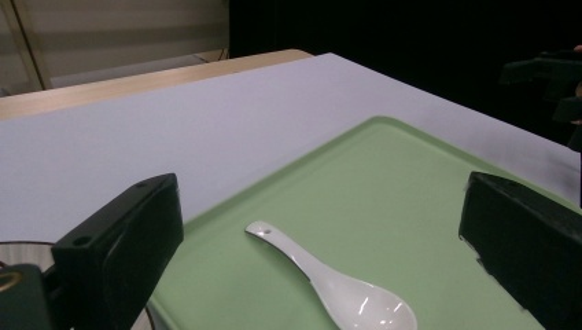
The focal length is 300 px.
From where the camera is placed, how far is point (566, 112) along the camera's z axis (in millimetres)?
288

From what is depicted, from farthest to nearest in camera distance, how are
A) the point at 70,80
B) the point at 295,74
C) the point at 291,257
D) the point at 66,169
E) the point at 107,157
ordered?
the point at 70,80, the point at 295,74, the point at 107,157, the point at 66,169, the point at 291,257

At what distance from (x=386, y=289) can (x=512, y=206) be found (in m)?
0.17

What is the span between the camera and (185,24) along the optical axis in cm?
157.2

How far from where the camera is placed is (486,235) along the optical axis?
0.268 ft

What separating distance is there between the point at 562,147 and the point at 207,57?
172.9cm

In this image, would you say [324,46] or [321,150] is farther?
[324,46]

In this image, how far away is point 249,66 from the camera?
590 millimetres

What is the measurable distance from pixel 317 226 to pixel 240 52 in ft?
4.57

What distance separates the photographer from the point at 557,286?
0.205 ft

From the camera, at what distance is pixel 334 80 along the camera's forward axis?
55.2cm

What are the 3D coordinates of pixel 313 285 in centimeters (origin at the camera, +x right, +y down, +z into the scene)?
(1.5, 8.1, 20.1)

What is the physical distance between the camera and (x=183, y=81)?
0.49 m

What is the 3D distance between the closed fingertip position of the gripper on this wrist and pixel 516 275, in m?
0.07

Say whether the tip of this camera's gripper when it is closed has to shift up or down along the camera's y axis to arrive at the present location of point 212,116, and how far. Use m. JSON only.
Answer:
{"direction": "up", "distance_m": 0.069}

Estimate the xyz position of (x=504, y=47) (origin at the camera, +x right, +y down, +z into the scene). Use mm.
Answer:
(647, -357, 896)

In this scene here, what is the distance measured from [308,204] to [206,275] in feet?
0.36

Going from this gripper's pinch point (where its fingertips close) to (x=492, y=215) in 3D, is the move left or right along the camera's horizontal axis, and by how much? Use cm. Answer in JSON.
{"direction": "right", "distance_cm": 4.5}

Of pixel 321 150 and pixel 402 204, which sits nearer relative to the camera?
pixel 402 204

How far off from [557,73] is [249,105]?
370mm

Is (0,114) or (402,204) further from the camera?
(0,114)

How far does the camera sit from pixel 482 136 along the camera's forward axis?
465 millimetres

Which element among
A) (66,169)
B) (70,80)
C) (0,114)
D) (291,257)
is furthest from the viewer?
(70,80)

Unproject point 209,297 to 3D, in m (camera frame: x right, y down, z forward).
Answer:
(-0.052, 0.085, 0.190)

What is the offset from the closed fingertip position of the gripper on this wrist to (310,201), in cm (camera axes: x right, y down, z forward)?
(0.9, 2.6, 16.5)

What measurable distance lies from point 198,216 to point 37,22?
1363mm

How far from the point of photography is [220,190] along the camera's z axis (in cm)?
27.2
